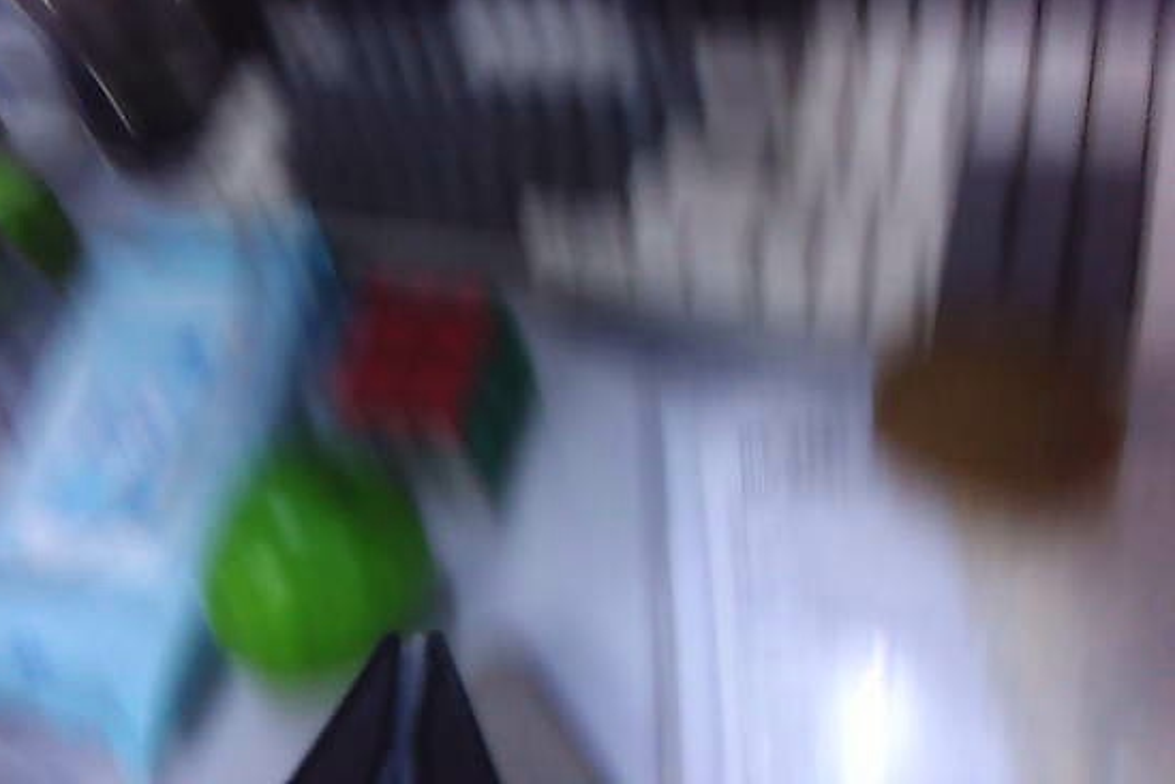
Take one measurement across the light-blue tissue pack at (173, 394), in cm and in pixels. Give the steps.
Real size ≈ 22.9 cm
Edge pixels: (31, 708), (252, 223)
Size in the image = sqrt((252 - 31)^2 + (708 - 223)^2) = 533 px
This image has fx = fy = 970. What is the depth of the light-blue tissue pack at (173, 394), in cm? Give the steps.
Depth = focal length * real size / size in the image = 970 * 22.9 / 533 = 41.7 cm
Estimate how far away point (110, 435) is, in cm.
42.6
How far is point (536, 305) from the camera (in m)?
0.419
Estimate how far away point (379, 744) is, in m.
0.080
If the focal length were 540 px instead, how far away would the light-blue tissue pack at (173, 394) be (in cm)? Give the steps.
Depth = focal length * real size / size in the image = 540 * 22.9 / 533 = 23.2 cm
